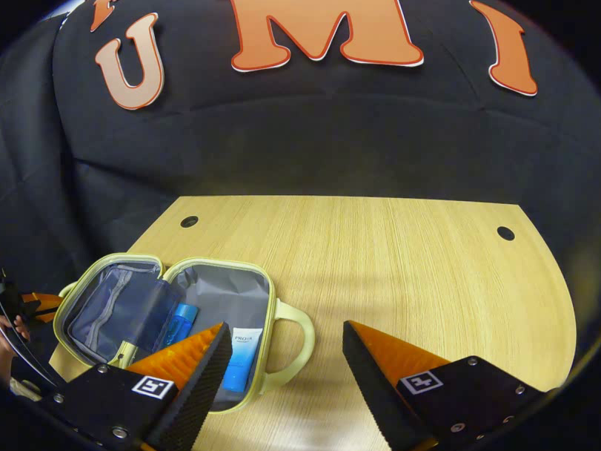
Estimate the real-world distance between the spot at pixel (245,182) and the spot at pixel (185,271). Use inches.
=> 14.9 in.
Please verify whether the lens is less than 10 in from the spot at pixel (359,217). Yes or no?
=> No.
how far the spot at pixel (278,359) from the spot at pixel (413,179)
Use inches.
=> 21.4 in.
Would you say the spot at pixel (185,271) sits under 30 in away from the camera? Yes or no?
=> Yes.
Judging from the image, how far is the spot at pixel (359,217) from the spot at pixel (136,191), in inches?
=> 34.3 in.
